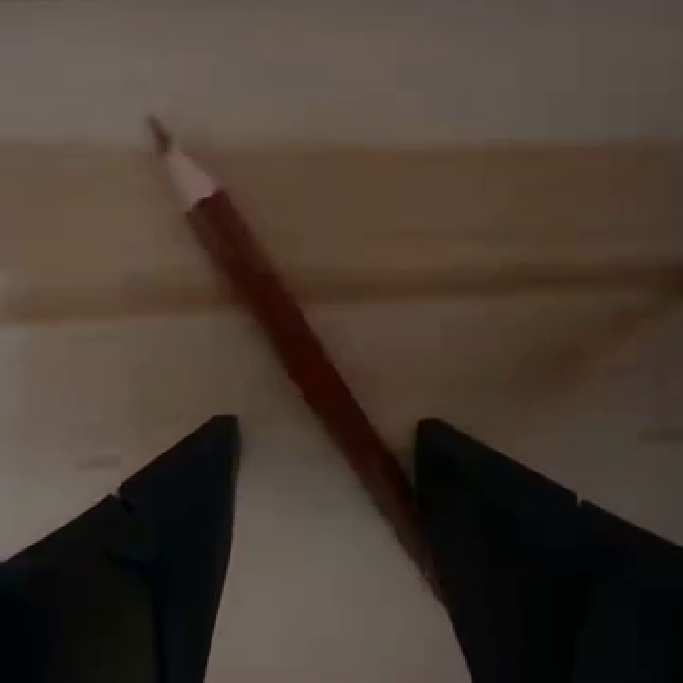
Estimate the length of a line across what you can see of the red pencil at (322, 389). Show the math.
Actual span ≈ 8.6 cm
Opposite edges: (149, 117), (423, 548)
Span in pixels = √((423 - 149)² + (548 - 117)²) = 511 px
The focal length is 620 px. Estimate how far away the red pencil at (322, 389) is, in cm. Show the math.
Depth = focal length × actual span / span in pixels = 620 × 8.6 / 511 = 10.4 cm
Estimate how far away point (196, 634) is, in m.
0.078
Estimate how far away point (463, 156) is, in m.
0.093
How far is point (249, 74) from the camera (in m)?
0.089
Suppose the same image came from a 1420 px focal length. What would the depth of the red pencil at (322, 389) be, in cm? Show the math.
Depth = focal length × actual span / span in pixels = 1420 × 8.6 / 511 = 23.9 cm
